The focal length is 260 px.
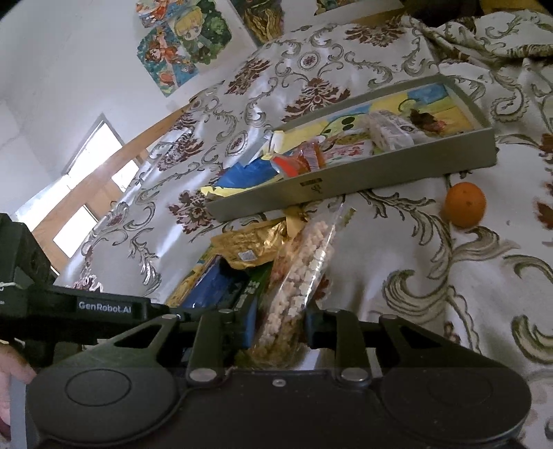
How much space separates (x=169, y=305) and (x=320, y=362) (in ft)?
0.54

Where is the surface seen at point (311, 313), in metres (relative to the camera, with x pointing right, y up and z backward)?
(0.013, -0.030, -0.101)

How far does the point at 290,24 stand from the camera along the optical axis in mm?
809

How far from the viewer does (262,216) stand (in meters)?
0.30

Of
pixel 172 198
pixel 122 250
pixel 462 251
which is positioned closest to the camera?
pixel 462 251

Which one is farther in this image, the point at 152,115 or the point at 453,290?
the point at 152,115

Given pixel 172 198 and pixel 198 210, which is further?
pixel 172 198

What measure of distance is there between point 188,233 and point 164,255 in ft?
0.17

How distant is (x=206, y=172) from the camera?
0.51m

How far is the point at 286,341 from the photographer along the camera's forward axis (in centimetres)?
10.9

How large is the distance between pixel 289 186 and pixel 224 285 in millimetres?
119

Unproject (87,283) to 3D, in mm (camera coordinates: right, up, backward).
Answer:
(-295, -70, -312)

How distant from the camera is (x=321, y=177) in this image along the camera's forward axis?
0.24 meters

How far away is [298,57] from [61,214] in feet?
2.38

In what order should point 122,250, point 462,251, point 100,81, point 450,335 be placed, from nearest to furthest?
point 450,335
point 462,251
point 122,250
point 100,81

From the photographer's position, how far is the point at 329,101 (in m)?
0.49

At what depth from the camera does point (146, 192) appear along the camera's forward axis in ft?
1.55

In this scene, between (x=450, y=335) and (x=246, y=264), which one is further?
(x=246, y=264)

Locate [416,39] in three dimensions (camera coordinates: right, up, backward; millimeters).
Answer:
(327, 474, -411)

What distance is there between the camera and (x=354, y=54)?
0.49m

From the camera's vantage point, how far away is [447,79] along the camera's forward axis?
268mm

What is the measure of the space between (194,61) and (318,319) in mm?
1313

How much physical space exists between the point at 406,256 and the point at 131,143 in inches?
32.65
